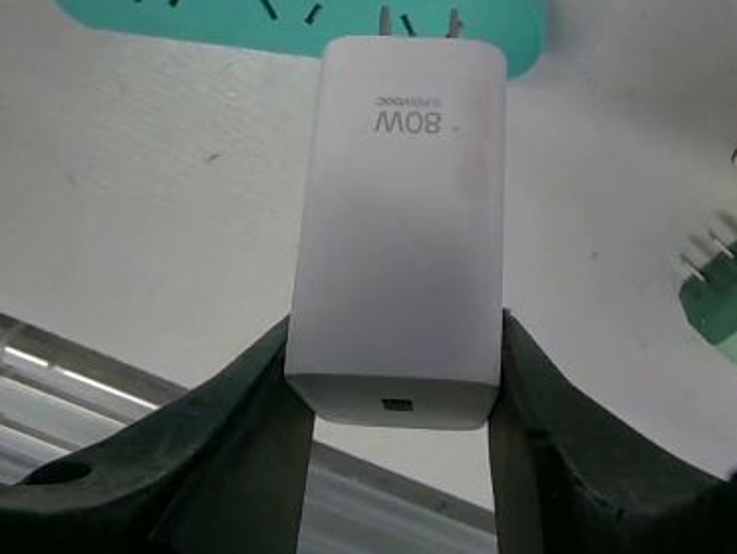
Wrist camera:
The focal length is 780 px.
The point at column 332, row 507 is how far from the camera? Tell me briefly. 37cm.
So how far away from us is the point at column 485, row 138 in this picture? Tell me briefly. Roughly 12cm from the viewpoint.
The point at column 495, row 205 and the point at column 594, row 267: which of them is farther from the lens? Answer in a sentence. The point at column 594, row 267 is further away.
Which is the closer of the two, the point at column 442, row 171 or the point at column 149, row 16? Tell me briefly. Should be the point at column 442, row 171.
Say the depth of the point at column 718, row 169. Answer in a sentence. That's 26cm.
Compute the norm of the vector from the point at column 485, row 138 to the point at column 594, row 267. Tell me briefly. 18cm or so.
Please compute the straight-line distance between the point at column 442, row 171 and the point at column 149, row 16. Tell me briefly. Looks like 15cm.
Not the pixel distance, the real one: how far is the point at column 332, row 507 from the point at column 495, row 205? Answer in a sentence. I'd say 28cm.
